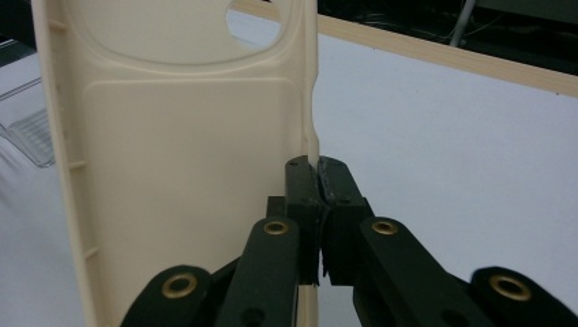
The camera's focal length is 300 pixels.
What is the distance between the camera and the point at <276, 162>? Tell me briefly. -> In this image, the depth of the point at <276, 162> is roughly 9.1 cm.
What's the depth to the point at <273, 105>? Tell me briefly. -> In this image, the depth of the point at <273, 105> is roughly 8.7 cm.
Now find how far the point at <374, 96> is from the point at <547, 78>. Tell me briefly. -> The distance separating the point at <547, 78> and the point at <374, 96> is roughly 22.4 cm.
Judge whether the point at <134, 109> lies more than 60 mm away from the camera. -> yes
